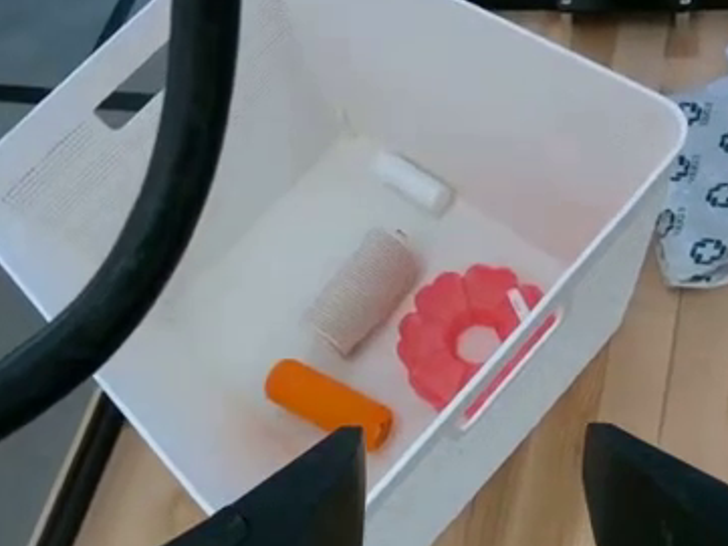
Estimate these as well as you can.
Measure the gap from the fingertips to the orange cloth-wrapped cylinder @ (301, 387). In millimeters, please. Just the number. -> 423
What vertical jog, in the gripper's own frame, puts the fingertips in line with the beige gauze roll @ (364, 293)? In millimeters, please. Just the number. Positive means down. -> 91
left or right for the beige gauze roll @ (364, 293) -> left
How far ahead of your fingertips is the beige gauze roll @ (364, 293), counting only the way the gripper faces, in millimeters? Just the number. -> 418
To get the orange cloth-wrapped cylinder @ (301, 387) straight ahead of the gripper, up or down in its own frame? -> down
